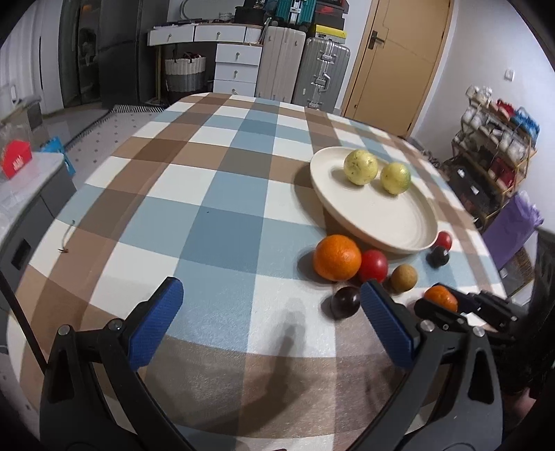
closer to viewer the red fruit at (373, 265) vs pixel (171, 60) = The red fruit at (373, 265).
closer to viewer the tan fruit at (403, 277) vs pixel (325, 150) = The tan fruit at (403, 277).
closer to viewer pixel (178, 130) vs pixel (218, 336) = Pixel (218, 336).
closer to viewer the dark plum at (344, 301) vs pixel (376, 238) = The dark plum at (344, 301).
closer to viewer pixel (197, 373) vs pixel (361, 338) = Pixel (197, 373).
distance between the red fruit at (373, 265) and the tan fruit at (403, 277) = 3.9 cm.
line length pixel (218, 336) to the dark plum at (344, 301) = 9.4 cm.
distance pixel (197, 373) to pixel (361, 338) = 12.7 cm.
